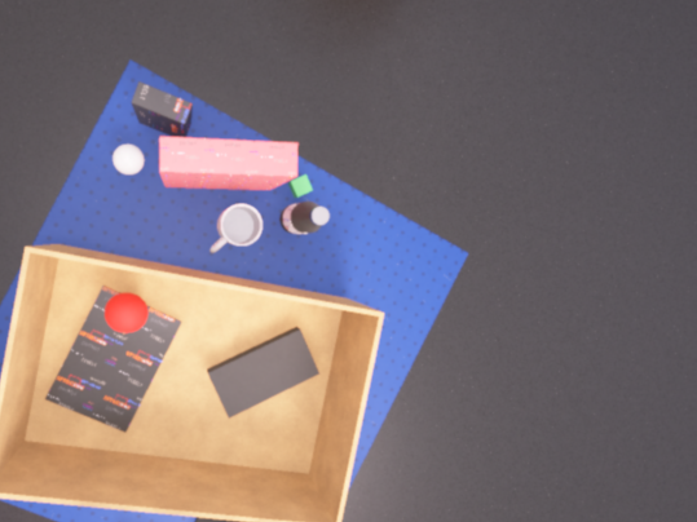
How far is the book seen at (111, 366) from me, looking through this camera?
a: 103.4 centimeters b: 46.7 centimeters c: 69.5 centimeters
a: 103.4 centimeters
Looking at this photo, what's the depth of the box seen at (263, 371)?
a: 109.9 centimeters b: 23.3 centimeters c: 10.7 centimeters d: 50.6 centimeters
a: 109.9 centimeters
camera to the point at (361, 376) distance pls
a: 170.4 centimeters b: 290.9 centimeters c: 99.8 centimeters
c: 99.8 centimeters
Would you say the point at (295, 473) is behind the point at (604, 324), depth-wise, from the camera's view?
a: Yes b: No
b: No
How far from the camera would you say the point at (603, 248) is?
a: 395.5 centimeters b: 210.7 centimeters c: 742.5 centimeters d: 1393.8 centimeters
b: 210.7 centimeters
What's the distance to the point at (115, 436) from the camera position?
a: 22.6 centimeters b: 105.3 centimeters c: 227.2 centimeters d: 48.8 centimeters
b: 105.3 centimeters
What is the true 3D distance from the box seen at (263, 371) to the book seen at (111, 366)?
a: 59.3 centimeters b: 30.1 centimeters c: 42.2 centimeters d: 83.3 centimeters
b: 30.1 centimeters
